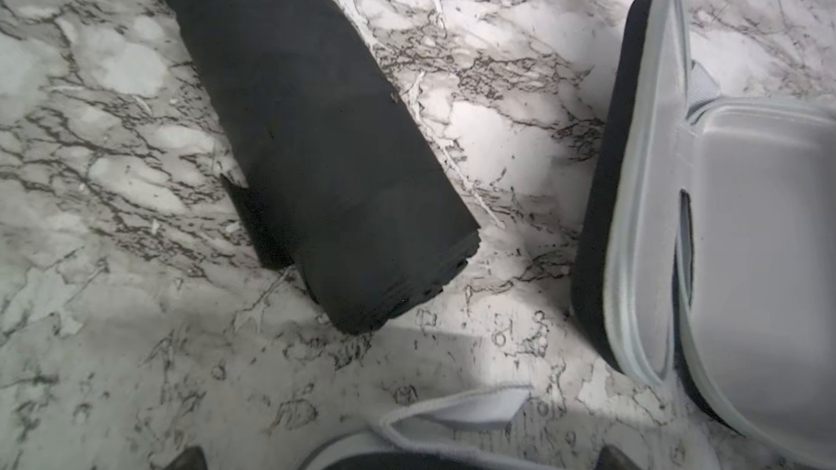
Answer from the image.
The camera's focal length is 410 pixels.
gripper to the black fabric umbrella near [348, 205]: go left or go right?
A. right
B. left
B

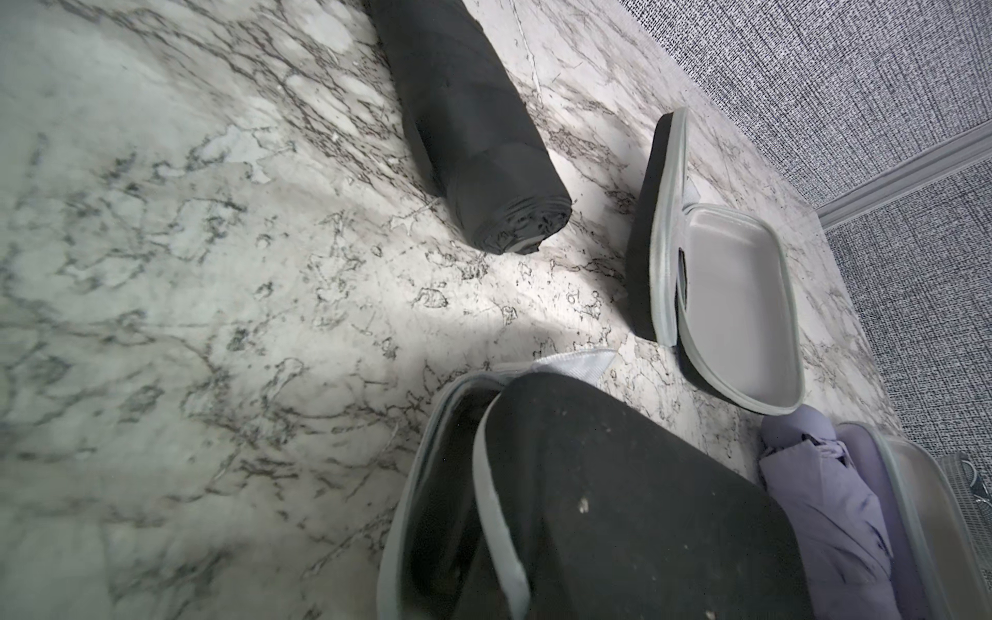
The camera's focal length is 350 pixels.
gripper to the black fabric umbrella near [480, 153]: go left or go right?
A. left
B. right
A

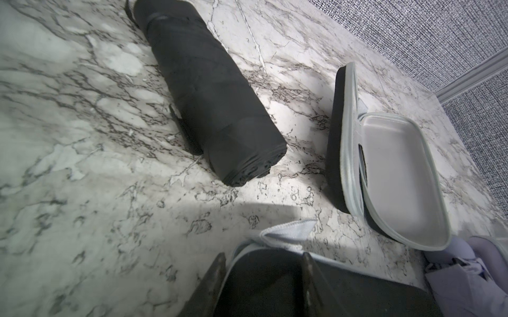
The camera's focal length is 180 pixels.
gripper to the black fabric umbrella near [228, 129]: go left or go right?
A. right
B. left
B

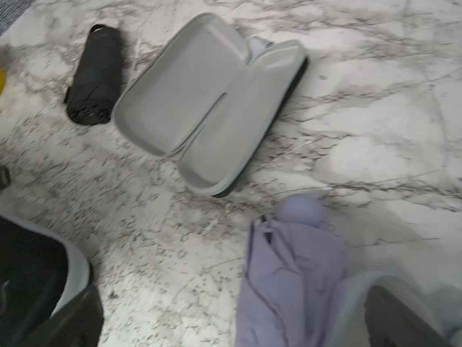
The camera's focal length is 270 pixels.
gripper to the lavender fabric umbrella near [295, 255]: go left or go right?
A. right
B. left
A

